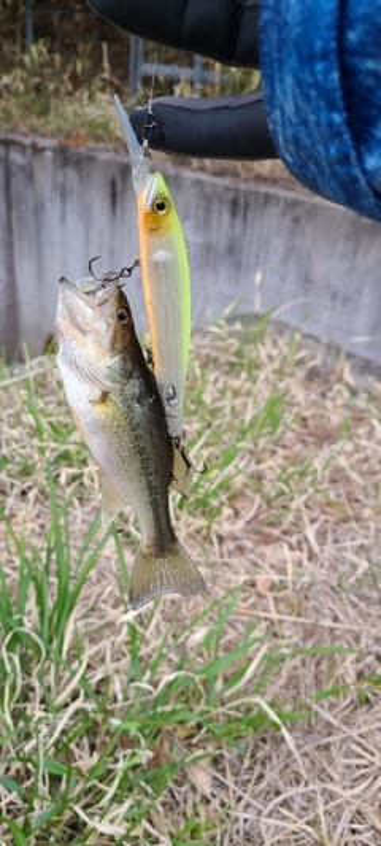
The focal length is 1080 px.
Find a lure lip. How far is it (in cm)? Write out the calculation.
Pixel: (134, 149)
Edges: (116, 94), (143, 189)
Apparent size = √((143 - 116)² + (189 - 94)²) = 99 px
Actual size ≈ 4.0 cm
Distance = focal length × actual size / apparent size = 1080 × 4.0 / 99 = 43.6 cm
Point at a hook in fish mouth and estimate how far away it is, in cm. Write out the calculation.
Pixel: (113, 272)
Edges: (91, 275), (138, 265)
Apparent size = √((138 - 91)² + (275 - 265)²) = 48 px
Actual size ≈ 2.1 cm
Distance = focal length × actual size / apparent size = 1080 × 2.1 / 48 = 47.2 cm
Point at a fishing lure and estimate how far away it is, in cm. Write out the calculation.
Pixel: (162, 276)
Edges: (115, 96), (181, 432)
Apparent size = √((181 - 115)² + (432 - 96)²) = 342 px
Actual size ≈ 14.0 cm
Distance = focal length × actual size / apparent size = 1080 × 14.0 / 342 = 44.2 cm
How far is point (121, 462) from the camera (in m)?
0.472
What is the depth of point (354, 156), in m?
0.376
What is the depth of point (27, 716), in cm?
62.4
